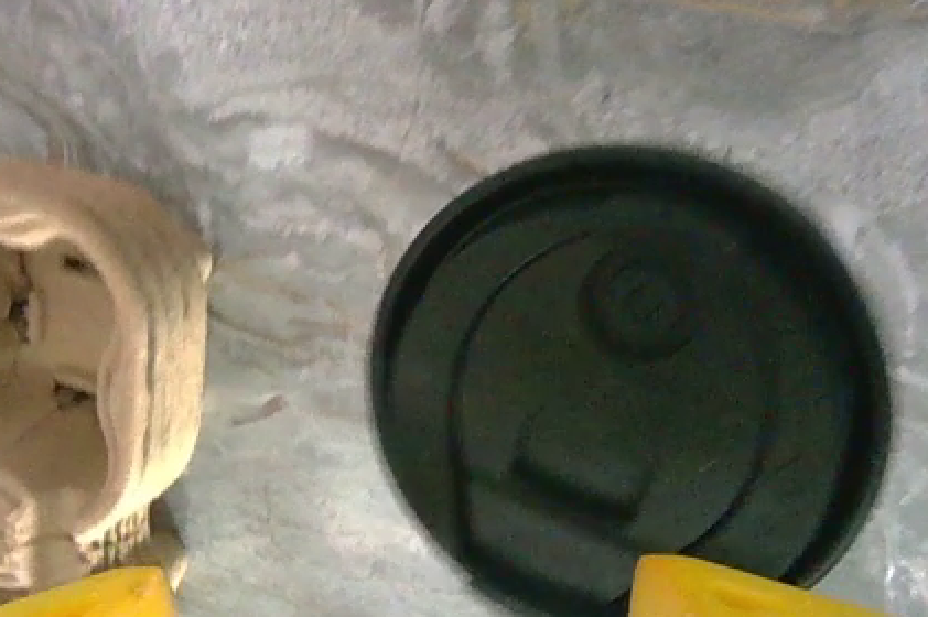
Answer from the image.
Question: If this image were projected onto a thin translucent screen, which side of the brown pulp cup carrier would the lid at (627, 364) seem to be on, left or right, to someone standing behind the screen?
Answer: Left.

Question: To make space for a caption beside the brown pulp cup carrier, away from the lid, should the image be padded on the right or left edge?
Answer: Left.

